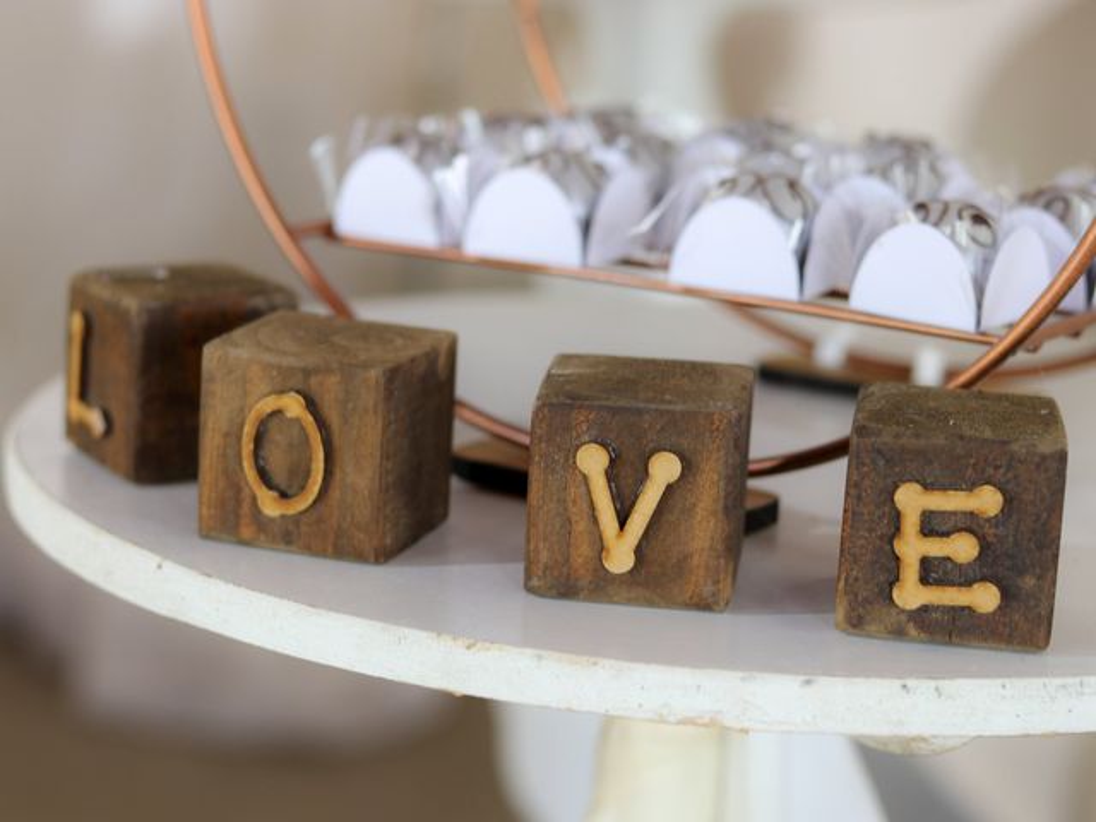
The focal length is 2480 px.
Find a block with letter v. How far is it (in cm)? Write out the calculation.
Location: (637, 482)
Edge pixels: (619, 601), (658, 360)
Size in pixels = √((658 − 619)² + (601 − 360)²) = 244 px
Real size ≈ 5.8 cm
Depth = focal length × real size ÷ size in pixels = 2480 × 5.8 ÷ 244 = 59.0 cm
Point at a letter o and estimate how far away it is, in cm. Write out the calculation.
Location: (315, 454)
Edge pixels: (279, 394), (286, 516)
Size in pixels = √((286 − 279)² + (516 − 394)²) = 122 px
Real size ≈ 3.0 cm
Depth = focal length × real size ÷ size in pixels = 2480 × 3.0 ÷ 122 = 61.0 cm
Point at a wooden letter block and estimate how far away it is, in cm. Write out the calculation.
Location: (951, 516)
Edge pixels: (944, 639), (961, 393)
Size in pixels = √((961 − 944)² + (639 − 393)²) = 247 px
Real size ≈ 5.7 cm
Depth = focal length × real size ÷ size in pixels = 2480 × 5.7 ÷ 247 = 57.2 cm
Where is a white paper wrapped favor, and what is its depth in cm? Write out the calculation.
Location: (559, 216)
Edge pixels: (466, 225), (649, 208)
Size in pixels = √((649 − 466)² + (225 − 208)²) = 184 px
Real size ≈ 5.1 cm
Depth = focal length × real size ÷ size in pixels = 2480 × 5.1 ÷ 184 = 68.7 cm
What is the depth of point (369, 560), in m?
0.616
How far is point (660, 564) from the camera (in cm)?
59.1
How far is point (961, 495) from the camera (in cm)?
56.5
